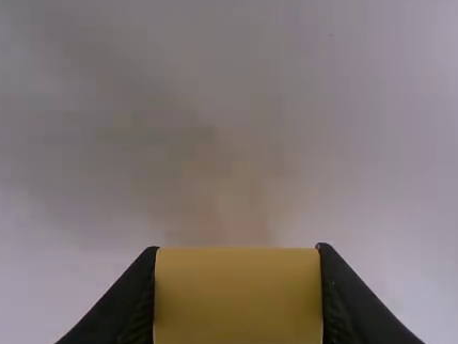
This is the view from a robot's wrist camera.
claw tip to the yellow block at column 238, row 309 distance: 1.5 cm
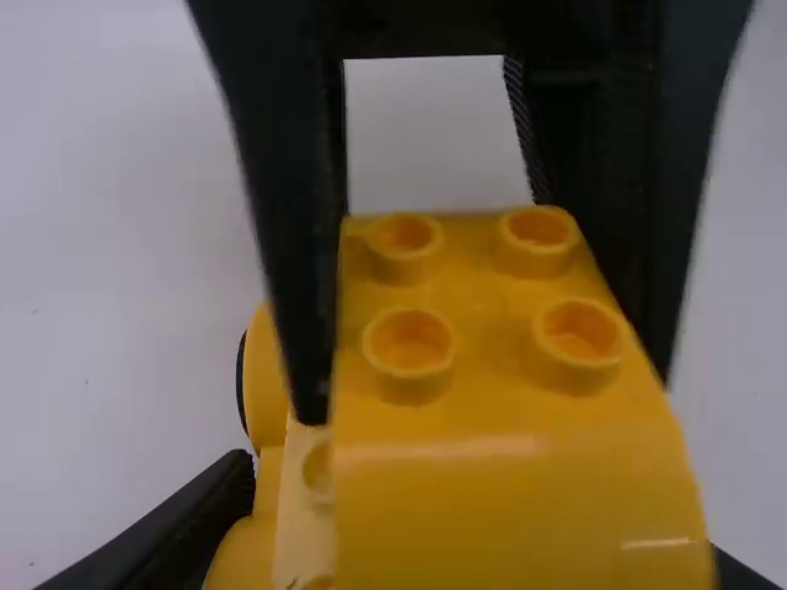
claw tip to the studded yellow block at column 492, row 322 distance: 5.3 cm
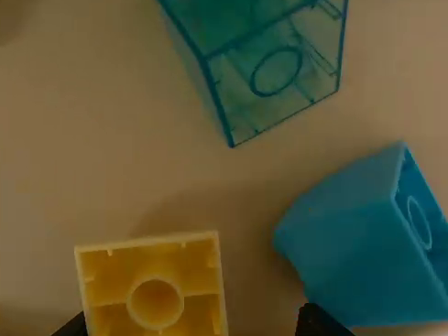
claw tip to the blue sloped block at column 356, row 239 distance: 4.5 cm
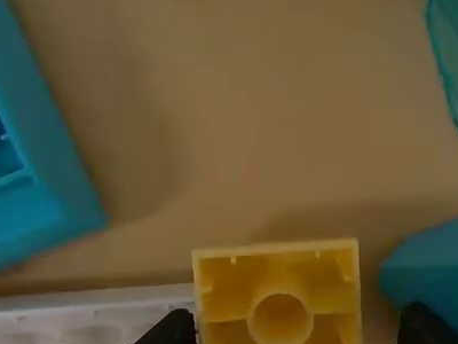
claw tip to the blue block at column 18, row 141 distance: 6.7 cm
